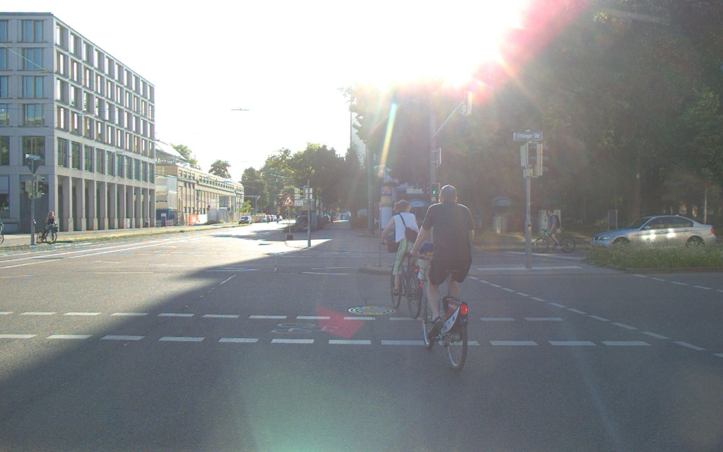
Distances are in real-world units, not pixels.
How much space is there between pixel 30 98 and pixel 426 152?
174ft

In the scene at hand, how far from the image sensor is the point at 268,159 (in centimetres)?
7058

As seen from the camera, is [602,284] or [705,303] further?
[602,284]

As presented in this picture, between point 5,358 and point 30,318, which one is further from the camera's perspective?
point 30,318

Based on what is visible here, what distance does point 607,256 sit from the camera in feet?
58.8

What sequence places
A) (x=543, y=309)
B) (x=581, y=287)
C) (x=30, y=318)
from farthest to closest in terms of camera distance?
(x=581, y=287) > (x=543, y=309) > (x=30, y=318)

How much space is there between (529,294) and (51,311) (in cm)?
828

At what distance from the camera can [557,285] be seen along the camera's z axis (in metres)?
13.8

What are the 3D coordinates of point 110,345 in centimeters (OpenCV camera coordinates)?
(-289, 131, 767)

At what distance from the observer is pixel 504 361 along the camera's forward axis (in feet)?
23.2

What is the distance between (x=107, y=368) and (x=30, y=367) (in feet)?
2.50

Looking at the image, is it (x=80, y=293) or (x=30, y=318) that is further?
(x=80, y=293)

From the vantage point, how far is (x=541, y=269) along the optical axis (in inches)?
658

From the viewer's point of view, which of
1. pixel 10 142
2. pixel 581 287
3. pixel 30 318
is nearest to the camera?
pixel 30 318

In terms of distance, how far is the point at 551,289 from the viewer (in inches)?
520

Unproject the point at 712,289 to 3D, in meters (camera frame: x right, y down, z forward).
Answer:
(6.84, 1.18, 12.87)

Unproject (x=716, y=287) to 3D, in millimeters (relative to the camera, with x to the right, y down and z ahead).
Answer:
(7072, 1166, 13133)

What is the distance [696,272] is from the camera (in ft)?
51.0

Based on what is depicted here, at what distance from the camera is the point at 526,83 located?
35.2 m

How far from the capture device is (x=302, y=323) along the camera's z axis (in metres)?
9.48

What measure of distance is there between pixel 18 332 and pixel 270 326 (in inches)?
125

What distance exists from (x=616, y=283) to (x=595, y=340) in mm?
6179

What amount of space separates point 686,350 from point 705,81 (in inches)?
1253
